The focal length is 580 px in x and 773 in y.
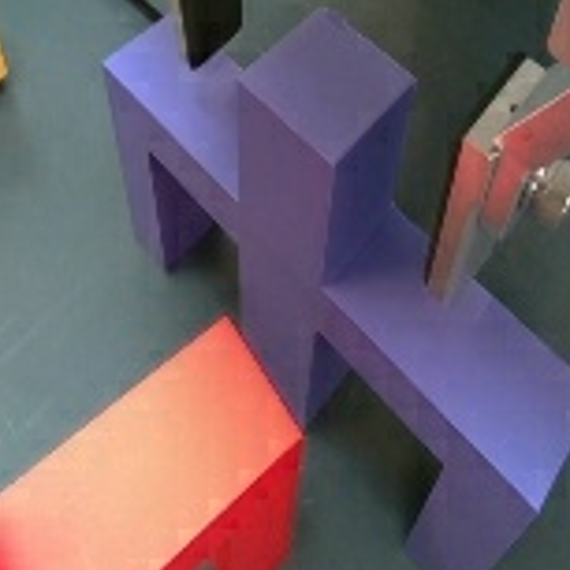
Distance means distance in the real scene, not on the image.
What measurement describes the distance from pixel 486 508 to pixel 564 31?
0.085 metres

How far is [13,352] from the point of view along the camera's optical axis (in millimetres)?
212

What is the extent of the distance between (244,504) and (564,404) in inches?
3.02

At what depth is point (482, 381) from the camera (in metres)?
0.139

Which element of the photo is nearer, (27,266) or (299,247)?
(299,247)

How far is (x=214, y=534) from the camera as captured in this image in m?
0.127

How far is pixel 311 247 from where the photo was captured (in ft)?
0.471

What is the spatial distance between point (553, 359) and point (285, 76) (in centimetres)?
8.3

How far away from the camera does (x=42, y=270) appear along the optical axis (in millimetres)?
228

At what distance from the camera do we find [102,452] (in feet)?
0.415

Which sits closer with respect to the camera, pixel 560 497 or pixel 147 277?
pixel 560 497

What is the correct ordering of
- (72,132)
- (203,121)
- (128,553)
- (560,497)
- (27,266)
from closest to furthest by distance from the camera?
(128,553), (203,121), (560,497), (27,266), (72,132)

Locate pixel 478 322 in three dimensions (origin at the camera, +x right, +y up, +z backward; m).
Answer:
(0.049, -0.007, -0.146)

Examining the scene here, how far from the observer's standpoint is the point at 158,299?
0.225 metres

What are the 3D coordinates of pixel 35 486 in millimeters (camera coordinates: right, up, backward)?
(-52, -32, -123)

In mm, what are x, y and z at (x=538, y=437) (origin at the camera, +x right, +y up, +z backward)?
(58, -26, -133)

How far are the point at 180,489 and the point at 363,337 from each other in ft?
0.172

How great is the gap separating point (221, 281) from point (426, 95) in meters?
0.098

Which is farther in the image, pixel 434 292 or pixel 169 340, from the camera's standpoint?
pixel 169 340

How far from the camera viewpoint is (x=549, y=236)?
0.209 m

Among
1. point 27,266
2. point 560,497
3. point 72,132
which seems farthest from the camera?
point 72,132

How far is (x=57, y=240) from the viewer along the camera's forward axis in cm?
23.5

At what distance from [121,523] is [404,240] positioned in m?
0.089
